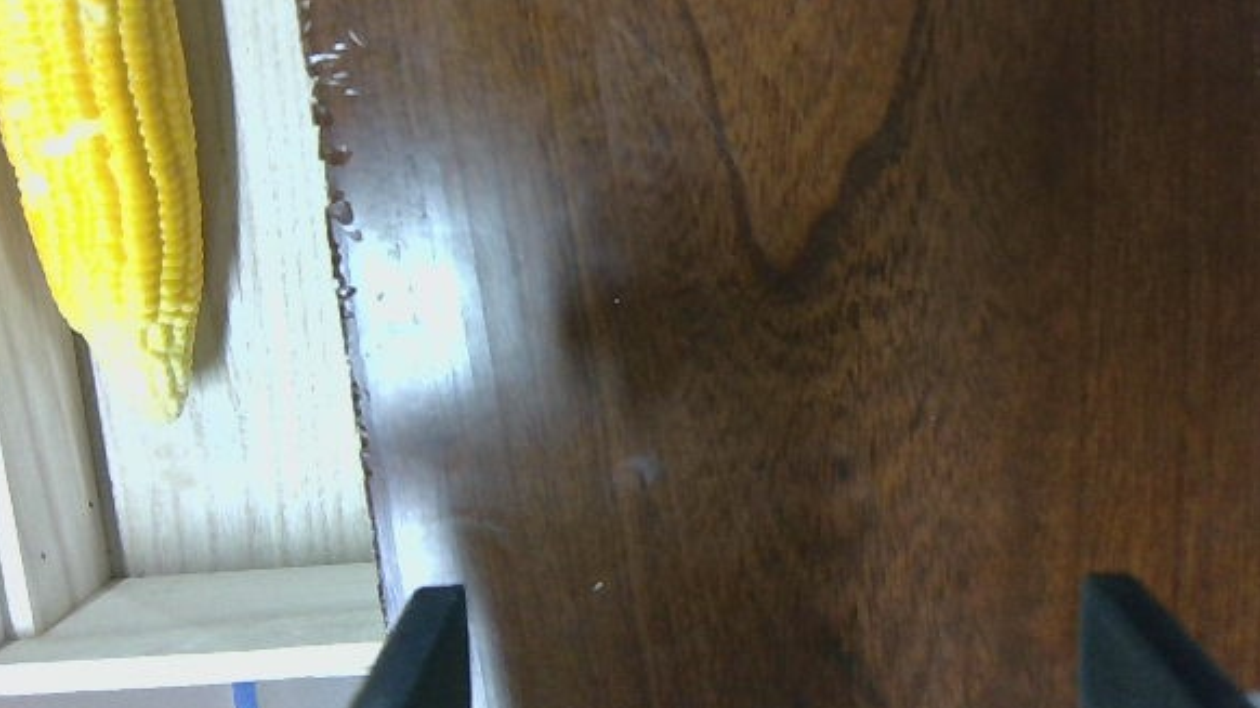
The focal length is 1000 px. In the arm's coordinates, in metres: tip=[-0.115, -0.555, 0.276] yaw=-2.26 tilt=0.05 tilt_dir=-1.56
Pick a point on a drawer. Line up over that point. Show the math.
Drawer: at (245, 455)
Spot straight below the gripper: (733, 469)
Offset right in the image: about -0.145 m
Offset up in the image: about -0.018 m
Image right, in the arm's axes = (cos(yaw), sin(yaw)) = (cos(-2.26), sin(-2.26)) = (-0.636, -0.772)
Image up, in the arm's axes = (-sin(yaw), cos(yaw)) = (0.772, -0.636)
Move = offset right * image right + offset up * image up = -0.145 * (-0.636, -0.772) + (-0.018) * (0.772, -0.636) = (0.078, 0.123) m
Target = tip + move = (-0.115, -0.555) + (0.078, 0.123) = (-0.037, -0.432) m
Distance to move = sqrt(0.078^2 + 0.123^2) = 0.146 m
Already lined up (within 0.02 m)? 0.146 >= 0.02, so no
